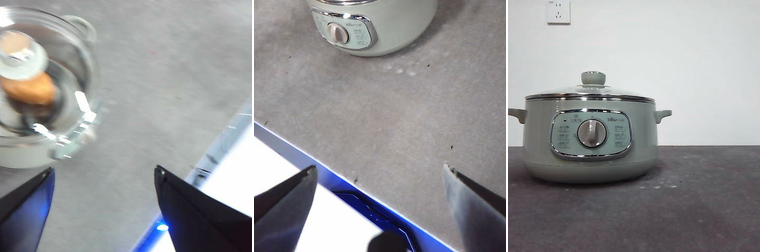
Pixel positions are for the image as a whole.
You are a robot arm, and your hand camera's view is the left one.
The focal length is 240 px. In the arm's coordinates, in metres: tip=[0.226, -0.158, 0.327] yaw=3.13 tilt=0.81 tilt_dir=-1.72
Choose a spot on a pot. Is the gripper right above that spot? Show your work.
Pot: at (32, 152)
Going straight down, the gripper lands at: (79, 218)
Offset right in the image ≈ -0.074 m
Offset up in the image ≈ 0.081 m
Image right, in the arm's axes = (cos(yaw), sin(yaw)) = (cos(3.13), sin(3.13)) = (-1.000, 0.012)
Image up, in the arm's axes = (-sin(yaw), cos(yaw)) = (-0.012, -1.000)
Move = offset right × image right + offset up × image up = -0.074 × (-1.000, 0.012) + 0.081 × (-0.012, -1.000) = (0.073, -0.082) m
Target = tip + move = (0.226, -0.158) + (0.073, -0.082) = (0.299, -0.240) m
Length of the move = √(0.073² + (-0.082)²) = 0.110 m
Lined up (within 0.02 m)? 0.110 ≥ 0.02, so no
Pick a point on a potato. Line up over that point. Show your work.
Potato: at (29, 88)
Going straight down, the gripper lands at: (79, 218)
Offset right in the image ≈ -0.092 m
Offset up in the image ≈ 0.189 m
Image right, in the arm's axes = (cos(yaw), sin(yaw)) = (cos(3.13), sin(3.13)) = (-1.000, 0.012)
Image up, in the arm's axes = (-sin(yaw), cos(yaw)) = (-0.012, -1.000)
Move = offset right × image right + offset up × image up = -0.092 × (-1.000, 0.012) + 0.189 × (-0.012, -1.000) = (0.090, -0.190) m
Target = tip + move = (0.226, -0.158) + (0.090, -0.190) = (0.316, -0.348) m
Length of the move = √(0.090² + (-0.190)²) = 0.210 m
Lined up before the move (within 0.02 m)? 0.210 ≥ 0.02, so no
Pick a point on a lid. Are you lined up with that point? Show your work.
Lid: at (11, 79)
Going straight down, the gripper lands at: (79, 218)
Offset right in the image ≈ -0.103 m
Offset up in the image ≈ 0.162 m
Image right, in the arm's axes = (cos(yaw), sin(yaw)) = (cos(3.13), sin(3.13)) = (-1.000, 0.012)
Image up, in the arm's axes = (-sin(yaw), cos(yaw)) = (-0.012, -1.000)
Move = offset right × image right + offset up × image up = -0.103 × (-1.000, 0.012) + 0.162 × (-0.012, -1.000) = (0.101, -0.163) m
Target = tip + move = (0.226, -0.158) + (0.101, -0.163) = (0.327, -0.321) m
Length of the move = √(0.101² + (-0.163)²) = 0.192 m
Lined up (within 0.02 m)? 0.192 ≥ 0.02, so no
